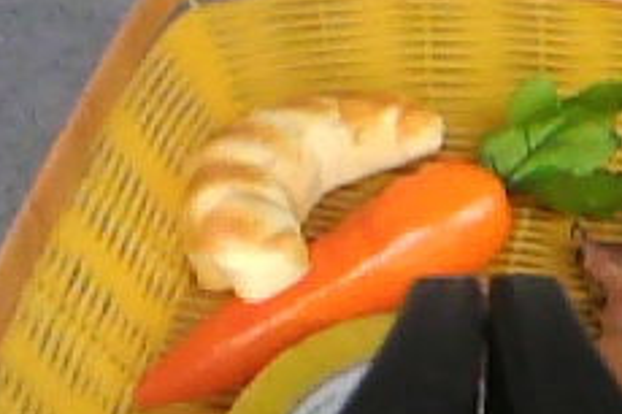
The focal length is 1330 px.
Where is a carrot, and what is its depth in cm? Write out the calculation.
Location: (442, 217)
Edges: (163, 357), (504, 192)
Size in the image = √((504 − 163)² + (357 − 192)²) = 379 px
Real size ≈ 12.8 cm
Depth = focal length × real size / size in the image = 1330 × 12.8 / 379 = 44.9 cm
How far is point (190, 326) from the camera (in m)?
0.460
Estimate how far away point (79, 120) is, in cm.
45.8
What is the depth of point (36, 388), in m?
0.401
